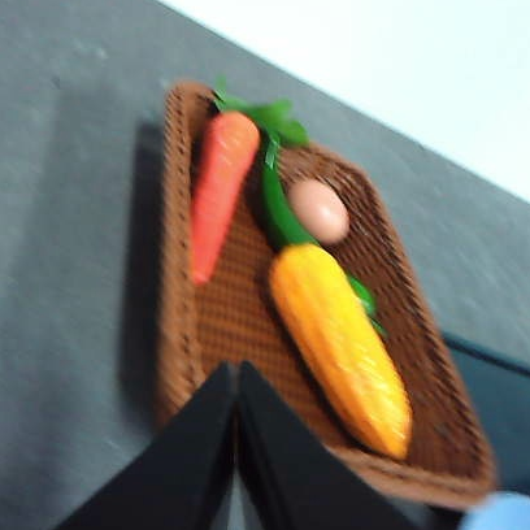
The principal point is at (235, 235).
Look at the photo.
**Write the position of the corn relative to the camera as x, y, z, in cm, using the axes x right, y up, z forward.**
(6.2, -6.6, 33.9)

